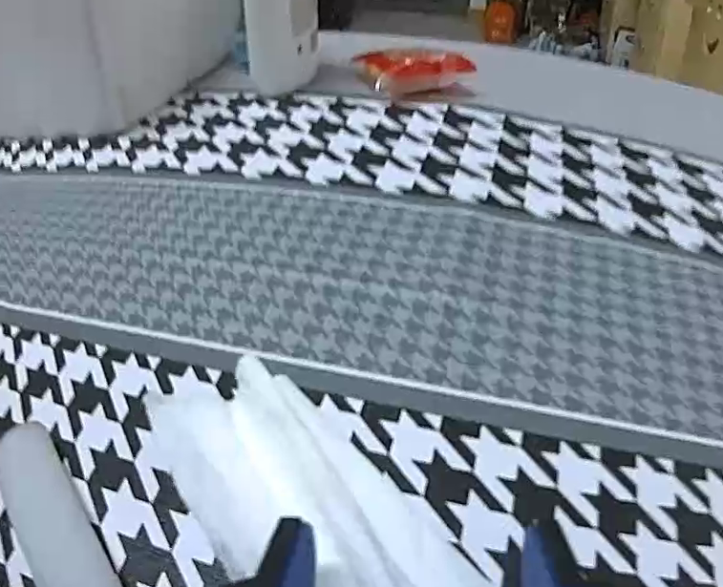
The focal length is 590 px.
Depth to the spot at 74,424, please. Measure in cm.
17.3 cm

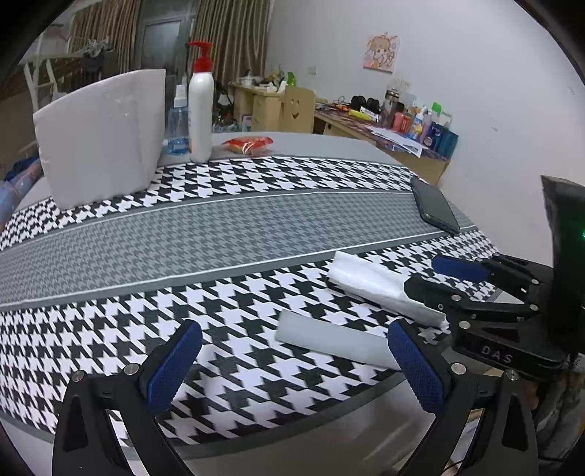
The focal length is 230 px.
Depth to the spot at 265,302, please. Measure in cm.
16.3 cm

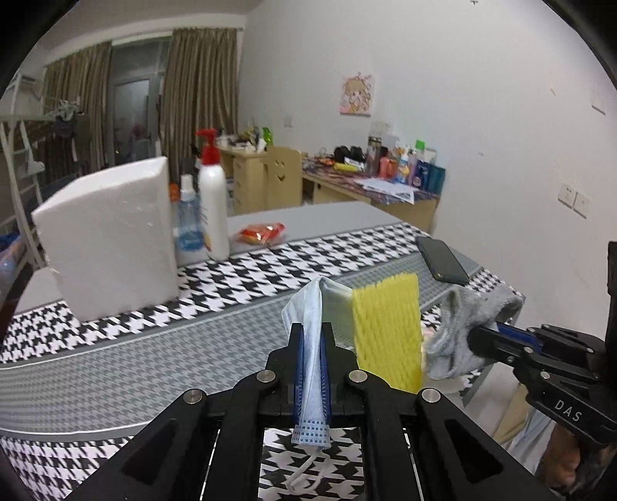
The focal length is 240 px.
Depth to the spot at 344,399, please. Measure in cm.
7.1 cm

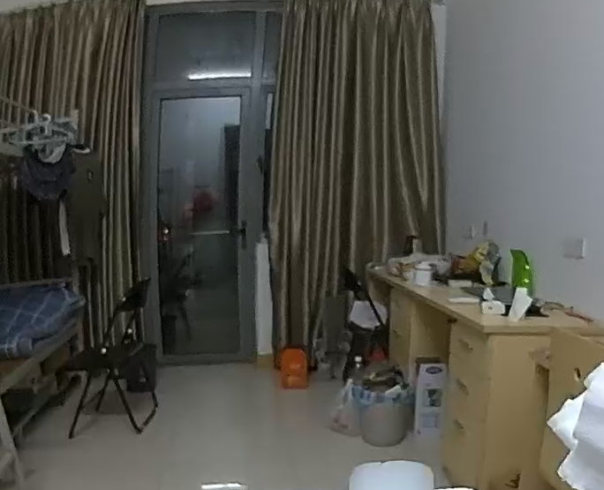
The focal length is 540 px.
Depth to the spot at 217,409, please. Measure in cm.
296.5 cm

